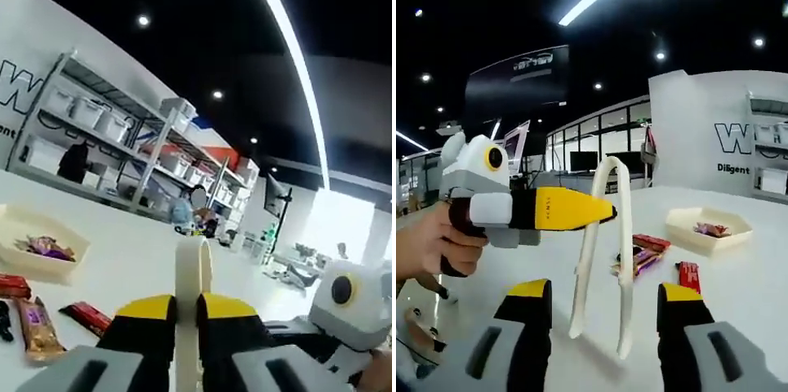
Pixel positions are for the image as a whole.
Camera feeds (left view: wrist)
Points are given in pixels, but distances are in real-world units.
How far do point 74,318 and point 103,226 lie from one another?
0.539m

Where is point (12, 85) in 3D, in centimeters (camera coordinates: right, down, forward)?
(-190.8, -116.8, 157.3)

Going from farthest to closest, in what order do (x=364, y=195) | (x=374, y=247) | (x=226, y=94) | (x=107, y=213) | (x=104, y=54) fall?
(x=364, y=195) → (x=374, y=247) → (x=226, y=94) → (x=104, y=54) → (x=107, y=213)

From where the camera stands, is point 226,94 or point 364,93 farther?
point 226,94

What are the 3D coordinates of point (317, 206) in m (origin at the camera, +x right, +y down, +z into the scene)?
(2.898, 0.258, 4.859)

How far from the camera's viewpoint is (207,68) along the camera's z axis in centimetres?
289.5

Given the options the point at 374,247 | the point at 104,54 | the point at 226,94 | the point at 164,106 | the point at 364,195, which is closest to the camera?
the point at 104,54

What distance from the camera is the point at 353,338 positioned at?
0.351ft

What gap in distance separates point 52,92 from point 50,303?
2095 mm

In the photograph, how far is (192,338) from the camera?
0.102 metres

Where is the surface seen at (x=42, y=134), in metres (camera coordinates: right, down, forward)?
(-1.703, -0.685, 2.040)

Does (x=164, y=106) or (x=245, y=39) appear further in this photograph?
(x=164, y=106)

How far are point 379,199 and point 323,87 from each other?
3.538 metres

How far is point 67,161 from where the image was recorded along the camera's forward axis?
7.070 feet

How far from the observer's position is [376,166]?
3460mm

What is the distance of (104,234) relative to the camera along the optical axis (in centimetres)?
60.5

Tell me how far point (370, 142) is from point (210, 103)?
9.611 feet

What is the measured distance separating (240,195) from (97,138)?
3383mm

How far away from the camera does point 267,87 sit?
9.435 feet

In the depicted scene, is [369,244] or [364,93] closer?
[364,93]

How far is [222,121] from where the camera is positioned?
4221mm

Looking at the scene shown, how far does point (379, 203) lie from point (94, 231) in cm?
582.3

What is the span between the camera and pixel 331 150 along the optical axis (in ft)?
12.256
